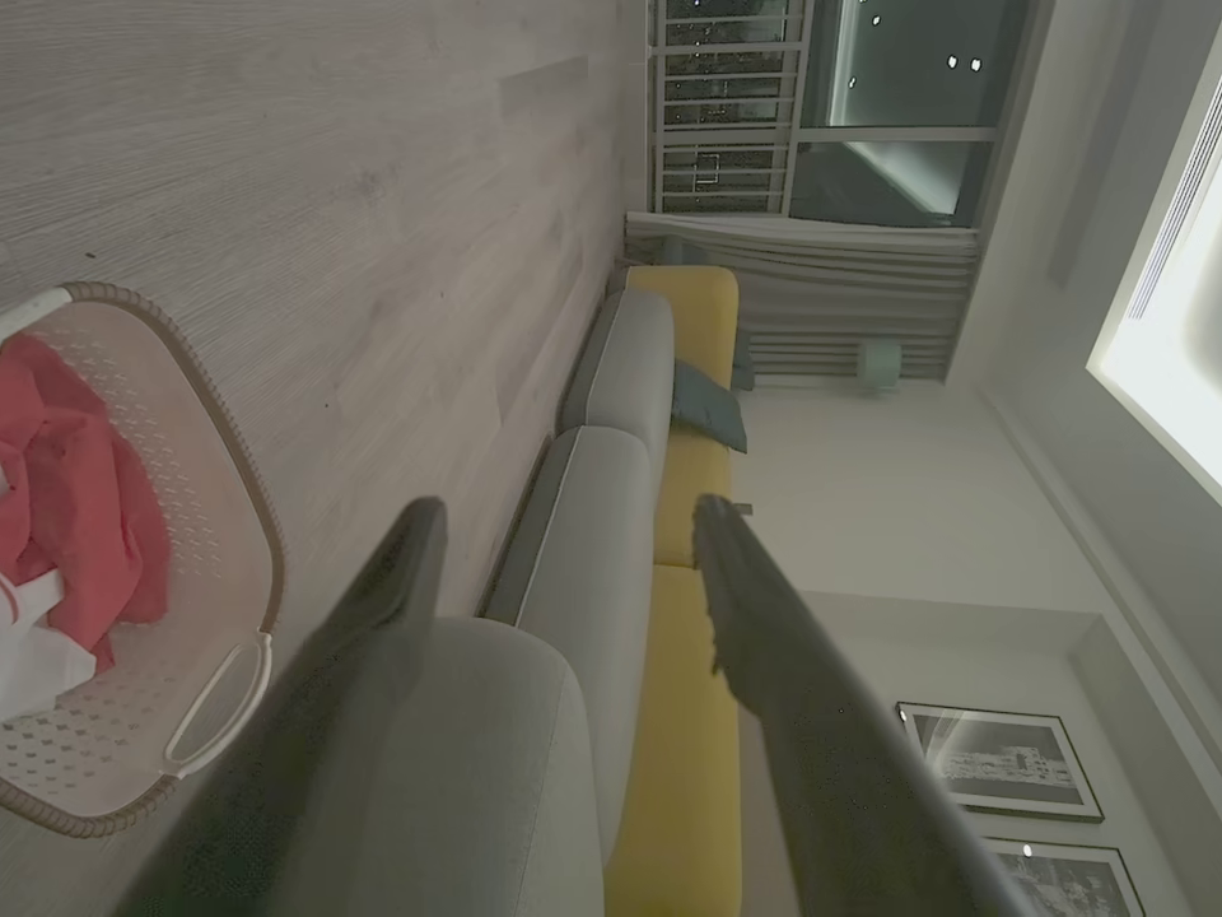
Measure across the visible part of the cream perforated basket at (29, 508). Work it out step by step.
Actual size: about 25.8 cm
Edge pixels: (29, 301), (29, 818)
Size in pixels = 818 - 301 = 517 px
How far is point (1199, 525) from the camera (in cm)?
281.0
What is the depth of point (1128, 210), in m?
3.337
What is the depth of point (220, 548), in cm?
50.6
